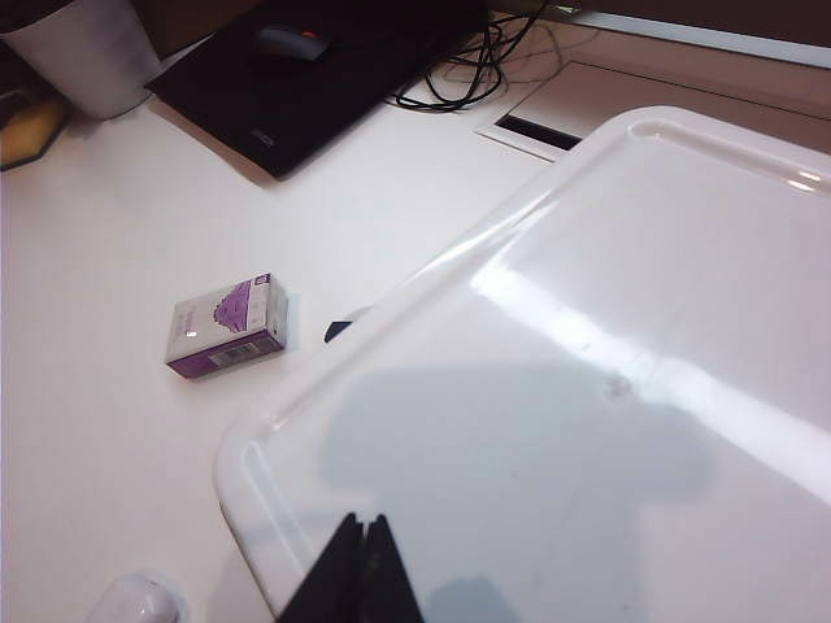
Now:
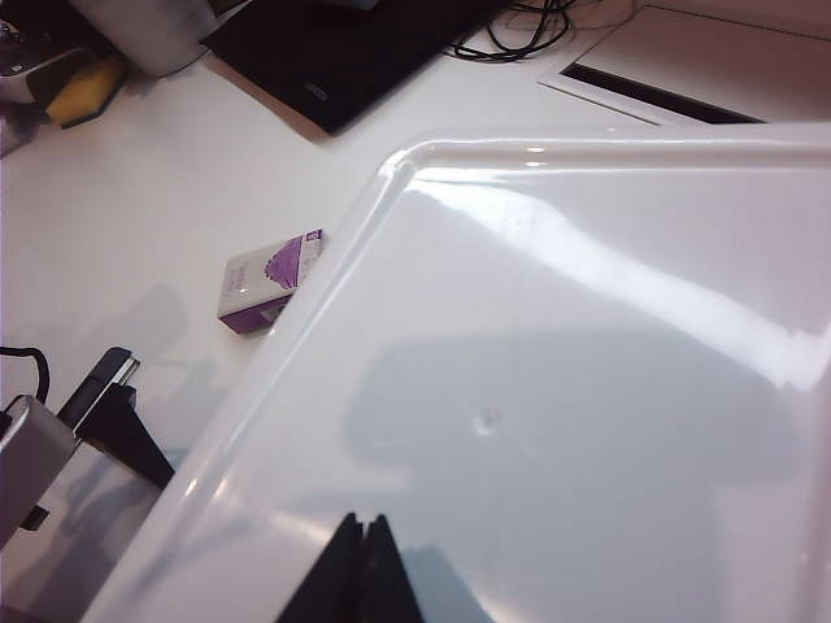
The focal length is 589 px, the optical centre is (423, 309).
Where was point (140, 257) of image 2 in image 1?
[84, 303]
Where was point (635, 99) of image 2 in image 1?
[563, 149]
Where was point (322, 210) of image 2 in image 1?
[270, 257]
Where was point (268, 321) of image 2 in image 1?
[216, 364]
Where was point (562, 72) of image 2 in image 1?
[497, 123]
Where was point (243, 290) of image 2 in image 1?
[191, 334]
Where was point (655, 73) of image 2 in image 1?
[580, 125]
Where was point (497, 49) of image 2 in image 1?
[436, 100]
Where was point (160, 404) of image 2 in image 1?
[105, 453]
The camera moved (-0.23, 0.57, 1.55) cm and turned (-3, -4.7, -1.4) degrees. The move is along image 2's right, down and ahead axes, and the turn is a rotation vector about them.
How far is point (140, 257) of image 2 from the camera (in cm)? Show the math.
In image 1: (84, 303)
Lens distortion: small
With the camera's turn undone = (84, 303) rotated by (3, 4.7, 1.4) degrees = (145, 266)
Shift in y = 266 − 257 = 9 px, too small to triangulate
Depth ≈ 51.6 cm
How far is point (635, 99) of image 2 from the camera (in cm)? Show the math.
In image 1: (563, 149)
Lens distortion: small
With the camera's turn undone = (563, 149) rotated by (3, 4.7, 1.4) degrees = (622, 115)
Shift in y = 115 − 99 = 16 px
Pixels from centre = 115 − 309 = -194 px
Depth = (focal length × move down − pixels from centre × move ahead) ÷ shift = (589 × 0.57 − (-194) × 1.55) ÷ 16 = (335.73 − (-300.7)) ÷ 16 = 636.43 ÷ 16 = 39.8 cm
